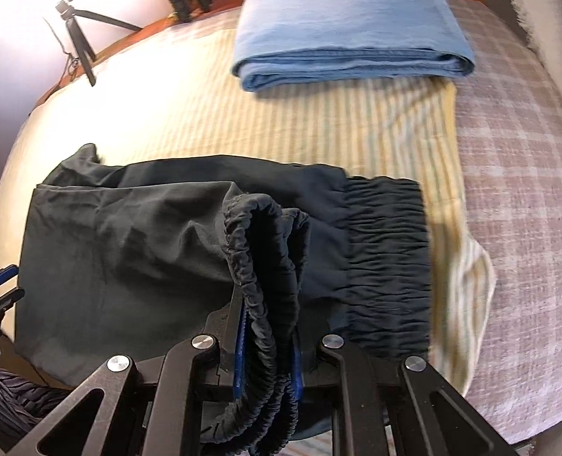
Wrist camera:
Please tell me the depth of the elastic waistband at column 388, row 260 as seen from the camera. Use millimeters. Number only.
156

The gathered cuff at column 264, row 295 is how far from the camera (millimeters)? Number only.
92

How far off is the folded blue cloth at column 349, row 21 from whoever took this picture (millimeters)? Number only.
212

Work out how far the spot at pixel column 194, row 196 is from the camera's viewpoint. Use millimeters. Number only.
190

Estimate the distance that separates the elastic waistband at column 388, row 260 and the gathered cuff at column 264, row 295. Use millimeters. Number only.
95

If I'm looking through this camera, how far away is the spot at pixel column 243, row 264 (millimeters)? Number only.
82

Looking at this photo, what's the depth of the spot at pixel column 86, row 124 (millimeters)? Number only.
333

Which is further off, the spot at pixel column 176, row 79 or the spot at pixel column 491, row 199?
spot at pixel column 176, row 79

